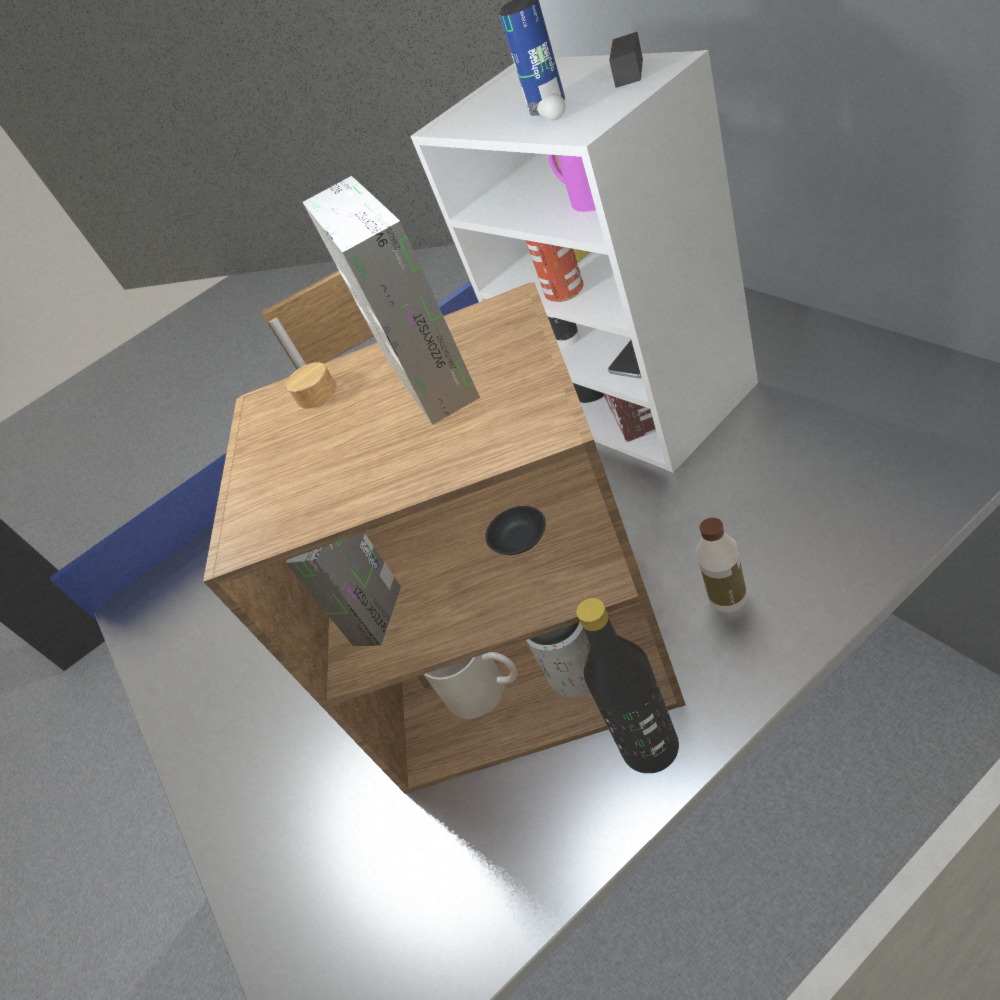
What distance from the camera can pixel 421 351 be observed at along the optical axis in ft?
2.569

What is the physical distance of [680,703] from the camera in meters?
1.050

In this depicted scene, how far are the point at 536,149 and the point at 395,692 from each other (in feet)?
2.562

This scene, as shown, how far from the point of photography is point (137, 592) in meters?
1.627

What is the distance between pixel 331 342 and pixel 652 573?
163.7 cm

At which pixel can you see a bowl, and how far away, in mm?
(515, 530), 1023 mm

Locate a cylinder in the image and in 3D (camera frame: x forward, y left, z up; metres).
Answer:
[311,385], at (0.921, 0.217, 0.132)

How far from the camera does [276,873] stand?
1.086m

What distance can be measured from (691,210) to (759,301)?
0.512m

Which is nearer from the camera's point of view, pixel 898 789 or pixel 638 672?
pixel 638 672

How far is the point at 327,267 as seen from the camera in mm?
4626

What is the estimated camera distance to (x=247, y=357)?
4172 millimetres

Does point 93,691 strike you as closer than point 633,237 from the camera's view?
No

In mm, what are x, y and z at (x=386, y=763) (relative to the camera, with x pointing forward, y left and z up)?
(1050, 149, -346)

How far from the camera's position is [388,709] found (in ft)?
3.700

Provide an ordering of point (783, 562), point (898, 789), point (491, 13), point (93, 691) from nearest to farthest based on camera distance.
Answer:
point (783, 562) → point (898, 789) → point (93, 691) → point (491, 13)

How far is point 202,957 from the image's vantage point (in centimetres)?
197.5

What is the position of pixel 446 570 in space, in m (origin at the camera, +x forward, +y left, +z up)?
(1.021, 0.068, -0.090)

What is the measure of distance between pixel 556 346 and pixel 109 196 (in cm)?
501.9
